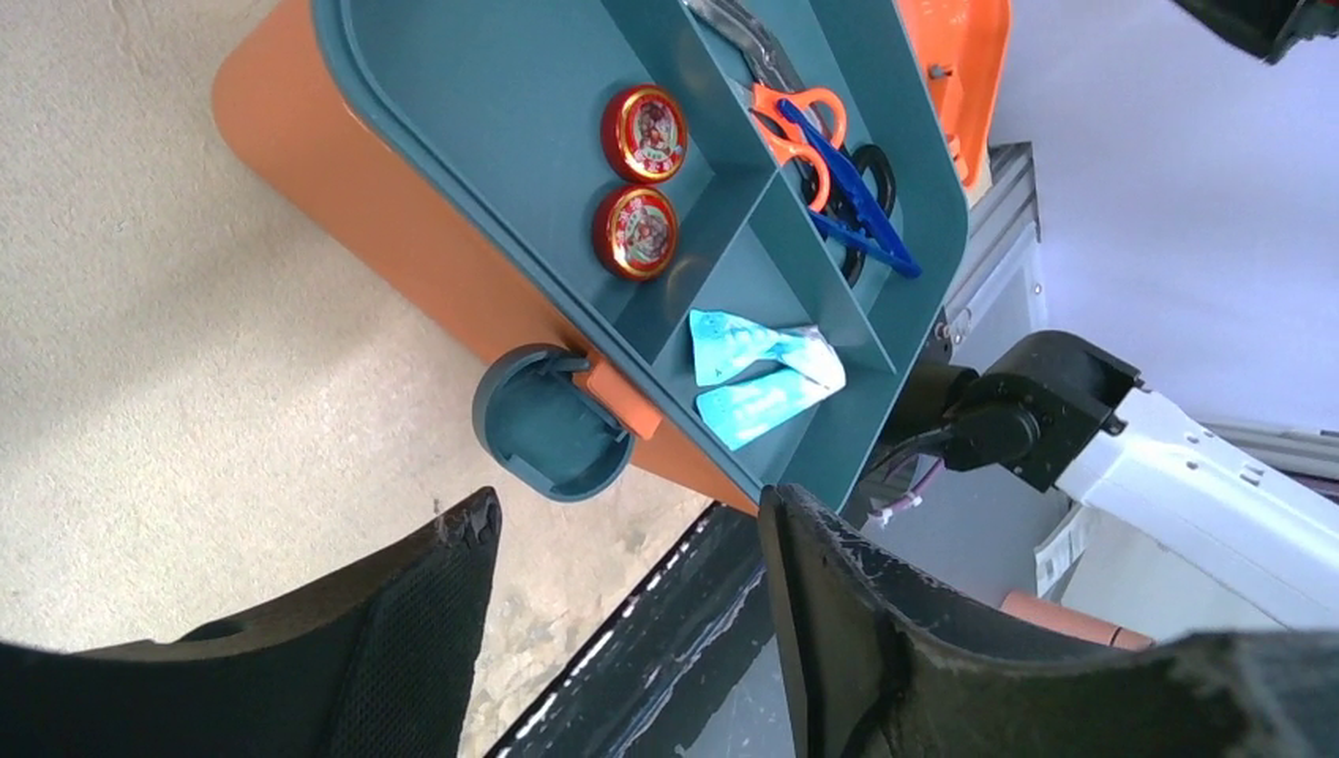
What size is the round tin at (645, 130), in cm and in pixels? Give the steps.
Real size ~ 2.5 cm
Edges: (645, 84), (645, 182)
Apparent size = 182 - 84 = 98 px
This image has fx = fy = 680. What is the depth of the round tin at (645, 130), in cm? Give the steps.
Depth = focal length * real size / apparent size = 680 * 2.5 / 98 = 17.3 cm
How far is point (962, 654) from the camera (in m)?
0.060
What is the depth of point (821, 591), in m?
0.109
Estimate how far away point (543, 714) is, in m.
0.330
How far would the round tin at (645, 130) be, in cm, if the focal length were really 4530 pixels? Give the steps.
Depth = focal length * real size / apparent size = 4530 * 2.5 / 98 = 115.6 cm
